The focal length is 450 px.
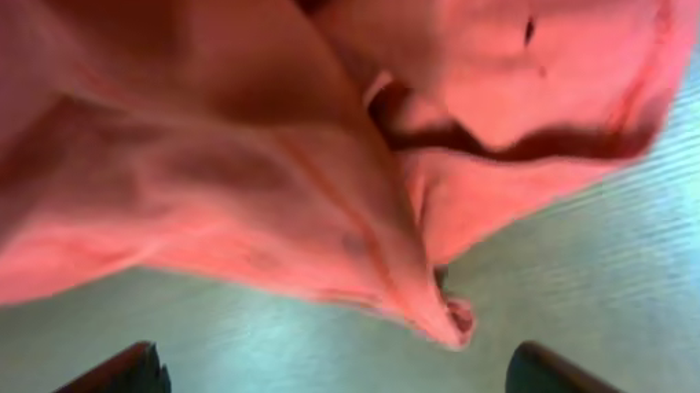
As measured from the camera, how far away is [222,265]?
0.592 ft

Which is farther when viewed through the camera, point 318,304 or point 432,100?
point 318,304

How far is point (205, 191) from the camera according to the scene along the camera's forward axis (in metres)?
0.15

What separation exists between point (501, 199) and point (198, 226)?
0.11 meters

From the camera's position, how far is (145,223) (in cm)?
16.4

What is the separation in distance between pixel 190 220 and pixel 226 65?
0.194ft

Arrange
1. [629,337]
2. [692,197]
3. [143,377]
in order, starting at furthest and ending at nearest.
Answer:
[629,337] > [692,197] > [143,377]

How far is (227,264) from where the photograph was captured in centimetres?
17.9

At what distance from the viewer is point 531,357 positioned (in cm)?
8.5

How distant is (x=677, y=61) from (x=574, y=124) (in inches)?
1.08

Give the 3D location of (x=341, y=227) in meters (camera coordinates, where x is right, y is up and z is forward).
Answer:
(-0.003, -0.011, 0.152)

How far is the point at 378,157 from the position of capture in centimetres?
14.1

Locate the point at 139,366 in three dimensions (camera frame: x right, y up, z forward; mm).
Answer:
(-39, -32, 82)

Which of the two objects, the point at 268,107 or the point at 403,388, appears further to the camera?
the point at 403,388

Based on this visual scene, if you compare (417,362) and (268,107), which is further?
(417,362)

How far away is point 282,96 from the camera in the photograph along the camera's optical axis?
0.14 meters

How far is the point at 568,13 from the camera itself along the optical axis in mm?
115

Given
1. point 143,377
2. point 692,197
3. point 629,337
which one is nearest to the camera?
point 143,377

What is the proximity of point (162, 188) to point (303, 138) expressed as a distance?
5.6 cm

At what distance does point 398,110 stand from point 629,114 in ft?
0.21

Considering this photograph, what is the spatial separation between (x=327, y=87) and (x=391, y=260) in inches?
2.46

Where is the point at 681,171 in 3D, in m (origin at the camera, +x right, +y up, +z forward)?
(0.094, 0.007, 0.129)

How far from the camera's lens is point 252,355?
213 mm
